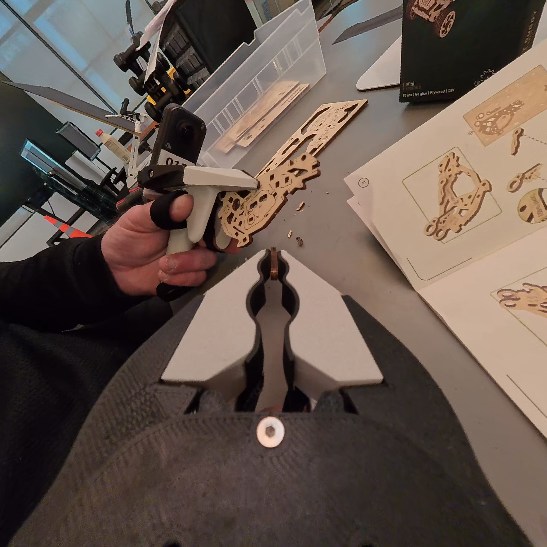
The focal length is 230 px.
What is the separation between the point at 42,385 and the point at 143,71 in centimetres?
130.8

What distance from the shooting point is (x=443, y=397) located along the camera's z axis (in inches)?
2.37

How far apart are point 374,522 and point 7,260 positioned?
5.394 meters

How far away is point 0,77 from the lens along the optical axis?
225.2cm

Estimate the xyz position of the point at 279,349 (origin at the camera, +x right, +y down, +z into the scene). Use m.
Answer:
(0.004, 0.059, 0.179)

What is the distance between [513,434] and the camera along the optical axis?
97 millimetres

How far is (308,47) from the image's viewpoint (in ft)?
1.261

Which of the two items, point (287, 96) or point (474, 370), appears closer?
point (474, 370)

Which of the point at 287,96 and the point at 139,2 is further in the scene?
the point at 139,2

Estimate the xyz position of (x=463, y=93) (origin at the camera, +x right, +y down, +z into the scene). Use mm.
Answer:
(166, -157, 201)

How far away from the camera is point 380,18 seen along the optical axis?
424 millimetres

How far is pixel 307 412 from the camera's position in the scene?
0.144 m

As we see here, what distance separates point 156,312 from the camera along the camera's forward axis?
0.312 m

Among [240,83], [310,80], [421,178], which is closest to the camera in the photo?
[421,178]

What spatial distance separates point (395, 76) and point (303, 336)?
37.0 cm

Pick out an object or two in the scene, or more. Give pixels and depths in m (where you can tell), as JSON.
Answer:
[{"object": "table", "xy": [340, 254], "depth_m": 0.195}, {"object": "punched-out plywood sheet", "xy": [322, 130], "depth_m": 0.314}, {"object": "clear plastic bin", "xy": [260, 80]}, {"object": "open instruction booklet", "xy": [461, 213], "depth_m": 0.135}, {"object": "dark box", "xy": [461, 50], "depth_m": 0.185}]

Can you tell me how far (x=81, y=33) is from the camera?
3.294 metres

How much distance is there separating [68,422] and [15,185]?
3.824 meters
